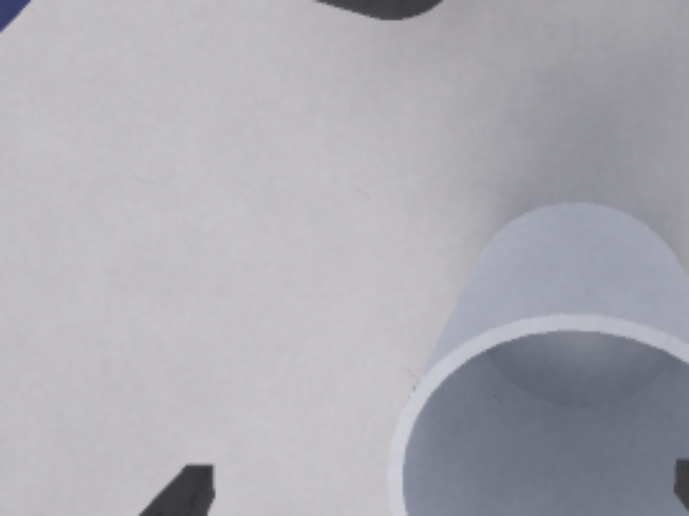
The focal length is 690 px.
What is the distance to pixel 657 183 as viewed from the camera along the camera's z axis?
0.213 meters

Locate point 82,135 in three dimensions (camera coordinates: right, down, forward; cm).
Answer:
(-10.2, -4.9, 27.6)

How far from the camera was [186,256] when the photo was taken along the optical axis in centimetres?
27.5

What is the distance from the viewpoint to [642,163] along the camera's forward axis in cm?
21.3

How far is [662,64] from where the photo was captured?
20.4 cm

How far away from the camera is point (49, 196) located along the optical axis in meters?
0.288

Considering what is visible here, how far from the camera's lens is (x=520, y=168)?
226 mm

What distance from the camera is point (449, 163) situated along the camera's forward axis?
0.764 feet

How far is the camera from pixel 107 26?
26.0 cm

